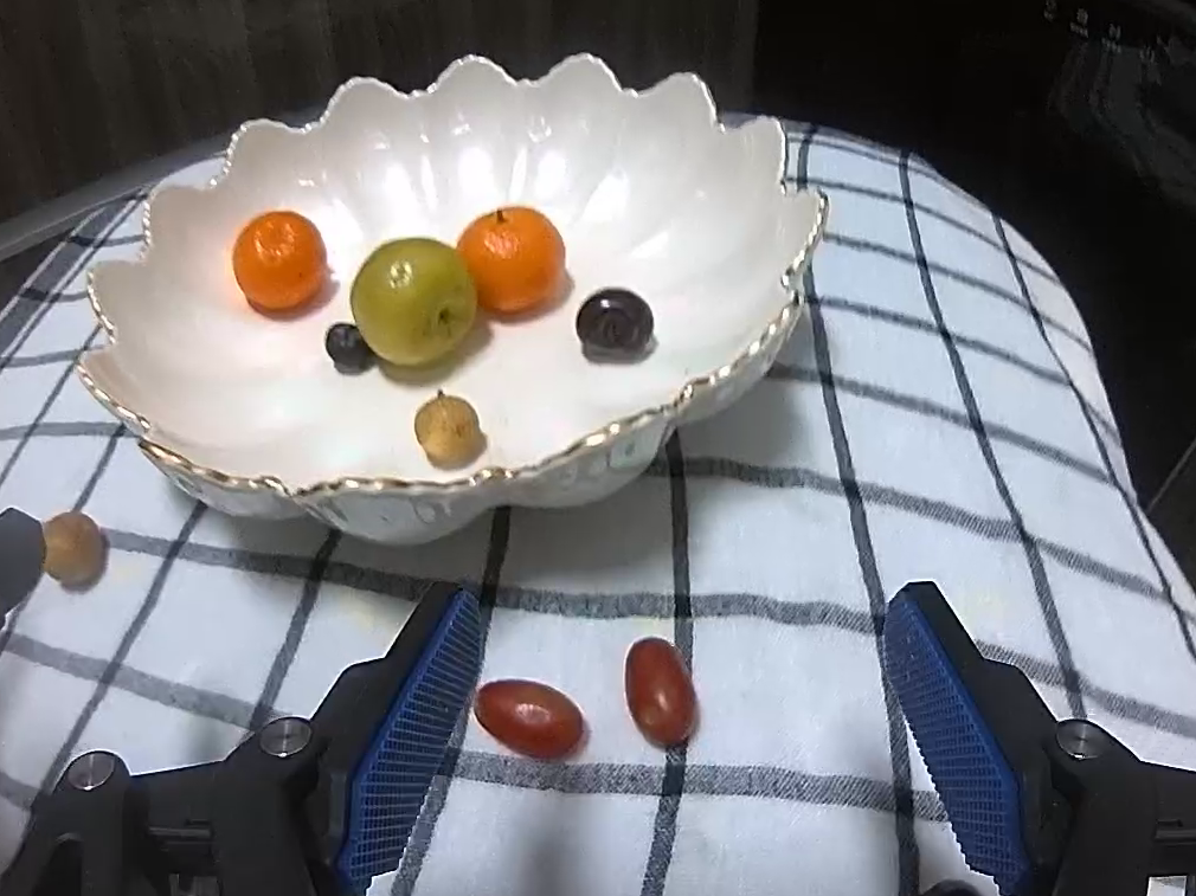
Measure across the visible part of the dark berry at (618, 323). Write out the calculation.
True span ≈ 2.9 cm
Edges: (576, 323), (654, 323)
Span in the image = 654 − 576 = 78 px
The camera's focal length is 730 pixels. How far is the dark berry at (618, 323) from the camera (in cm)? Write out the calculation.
Depth = focal length × true span ÷ span in the image = 730 × 2.9 ÷ 78 = 27.1 cm
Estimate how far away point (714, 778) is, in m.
0.170
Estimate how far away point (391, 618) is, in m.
0.202
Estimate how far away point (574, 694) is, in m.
0.188
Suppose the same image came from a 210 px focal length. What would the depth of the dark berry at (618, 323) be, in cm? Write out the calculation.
Depth = focal length × true span ÷ span in the image = 210 × 2.9 ÷ 78 = 7.8 cm
